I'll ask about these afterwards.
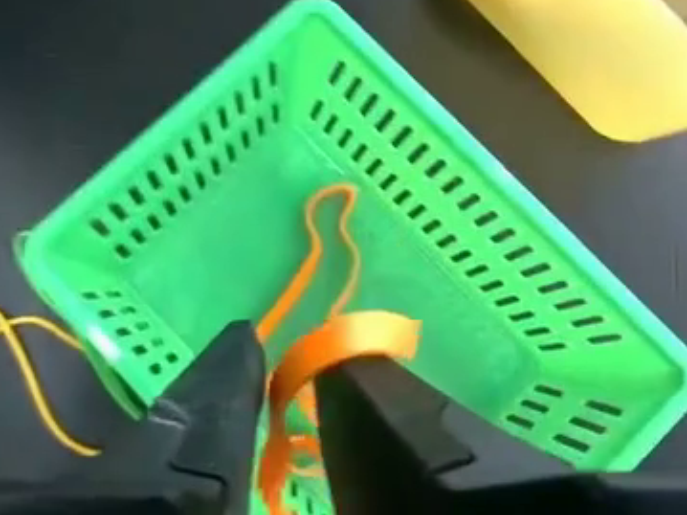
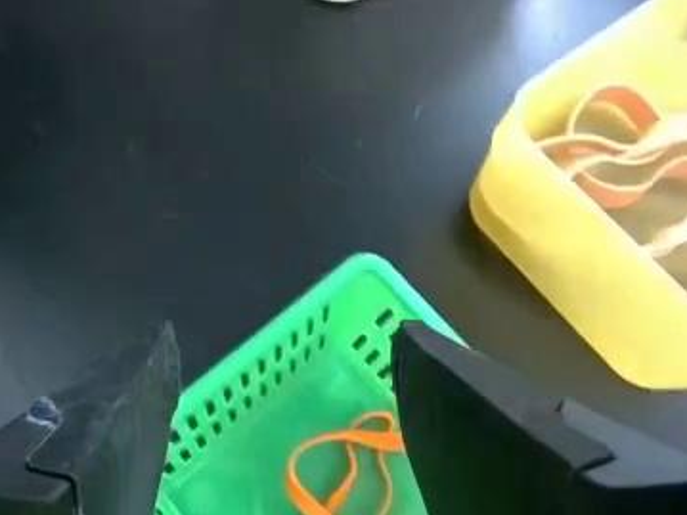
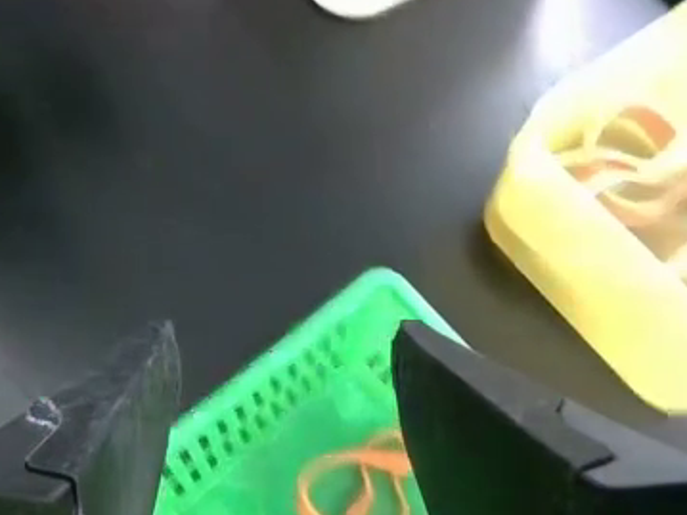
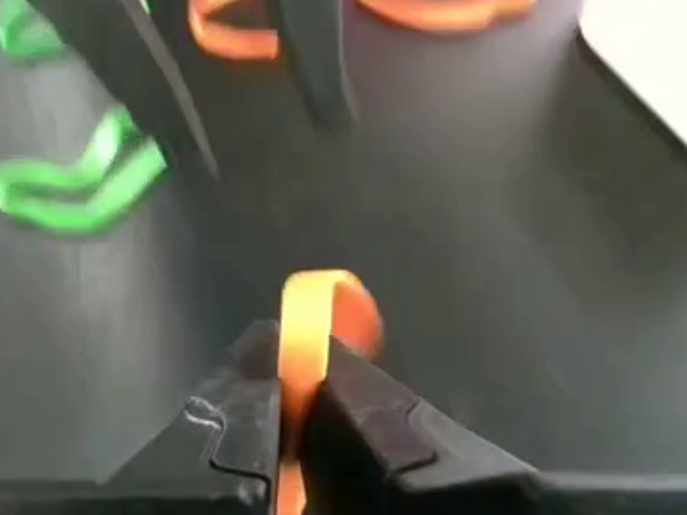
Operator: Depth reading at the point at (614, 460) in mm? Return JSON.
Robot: {"value_mm": 181}
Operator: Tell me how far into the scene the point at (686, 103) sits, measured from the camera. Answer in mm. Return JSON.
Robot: {"value_mm": 231}
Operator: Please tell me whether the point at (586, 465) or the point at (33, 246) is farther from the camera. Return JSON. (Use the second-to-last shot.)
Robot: {"value": "point at (33, 246)"}
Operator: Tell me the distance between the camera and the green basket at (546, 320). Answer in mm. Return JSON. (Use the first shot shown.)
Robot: {"value_mm": 206}
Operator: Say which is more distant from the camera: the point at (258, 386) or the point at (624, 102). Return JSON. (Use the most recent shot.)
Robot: {"value": "point at (624, 102)"}
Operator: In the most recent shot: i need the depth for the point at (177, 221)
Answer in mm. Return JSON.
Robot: {"value_mm": 214}
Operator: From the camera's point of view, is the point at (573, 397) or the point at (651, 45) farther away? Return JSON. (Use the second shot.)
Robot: {"value": "point at (651, 45)"}
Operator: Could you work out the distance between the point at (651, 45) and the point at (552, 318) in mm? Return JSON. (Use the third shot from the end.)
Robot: {"value_mm": 143}
